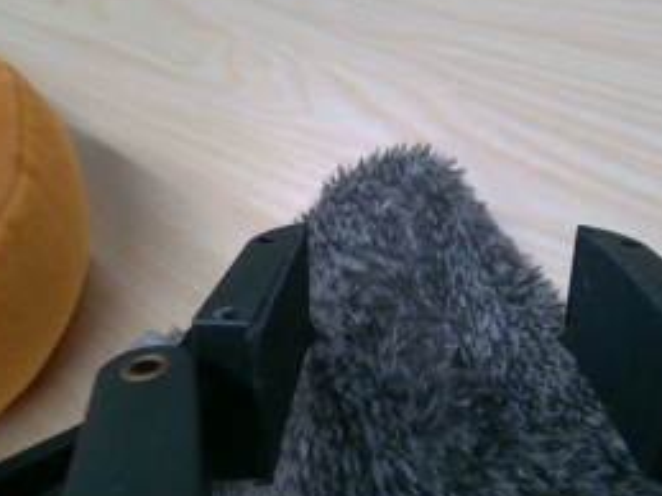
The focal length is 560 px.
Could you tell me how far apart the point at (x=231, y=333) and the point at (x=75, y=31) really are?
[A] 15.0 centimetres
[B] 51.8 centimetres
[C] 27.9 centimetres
[C]
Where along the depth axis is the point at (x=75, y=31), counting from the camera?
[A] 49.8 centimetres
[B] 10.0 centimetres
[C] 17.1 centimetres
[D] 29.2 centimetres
[D]
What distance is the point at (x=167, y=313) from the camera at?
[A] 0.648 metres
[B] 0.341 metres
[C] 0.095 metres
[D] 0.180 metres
[D]
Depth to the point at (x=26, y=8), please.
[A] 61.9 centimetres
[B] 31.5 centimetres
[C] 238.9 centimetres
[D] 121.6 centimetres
[B]
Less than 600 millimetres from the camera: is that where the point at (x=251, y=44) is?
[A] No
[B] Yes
[B]
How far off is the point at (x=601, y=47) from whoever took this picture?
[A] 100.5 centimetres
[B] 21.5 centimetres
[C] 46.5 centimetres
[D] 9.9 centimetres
[B]
